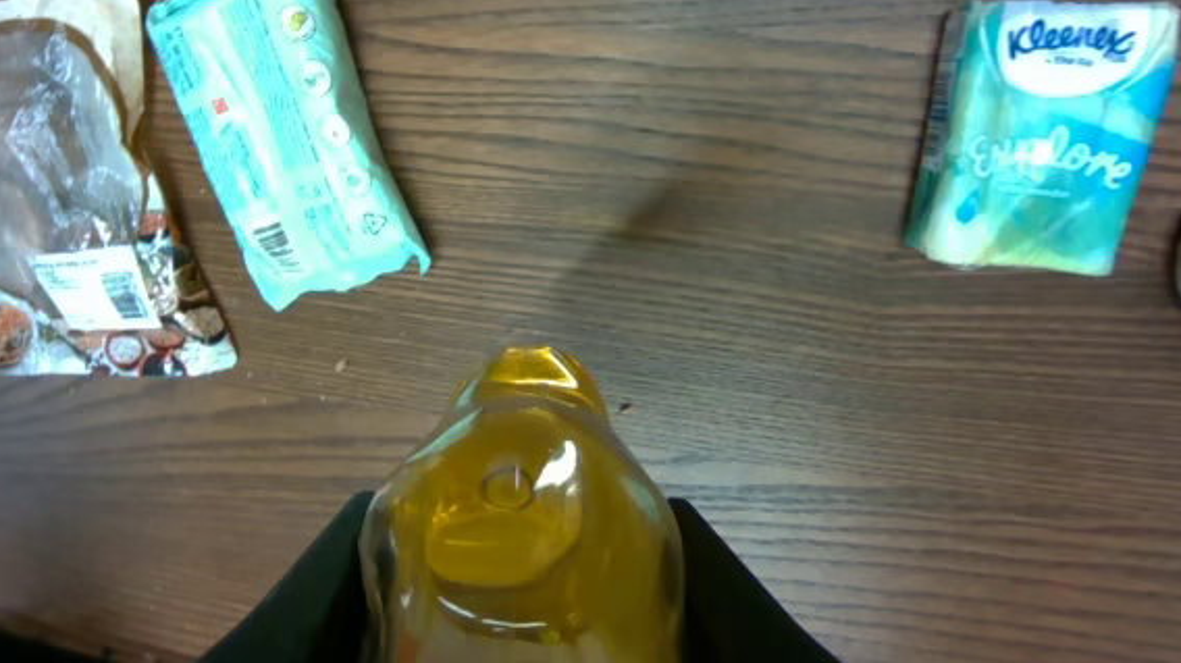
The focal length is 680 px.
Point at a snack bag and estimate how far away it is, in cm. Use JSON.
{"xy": [28, 144], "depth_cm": 27.8}
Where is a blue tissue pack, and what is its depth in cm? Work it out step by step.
Position in the image: (1044, 134)
Endpoints: (1016, 267), (1066, 4)
Span in the image = √((1066 − 1016)² + (267 − 4)²) = 268 px
Real span ≈ 7.3 cm
Distance = focal length × real span ÷ span in the image = 680 × 7.3 ÷ 268 = 18.5 cm
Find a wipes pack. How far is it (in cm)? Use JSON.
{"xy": [283, 123], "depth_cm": 24.8}
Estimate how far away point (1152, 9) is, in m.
0.174
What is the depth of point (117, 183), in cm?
28.4
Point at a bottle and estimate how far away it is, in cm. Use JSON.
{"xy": [516, 518], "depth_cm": 7.4}
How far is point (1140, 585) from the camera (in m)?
0.243
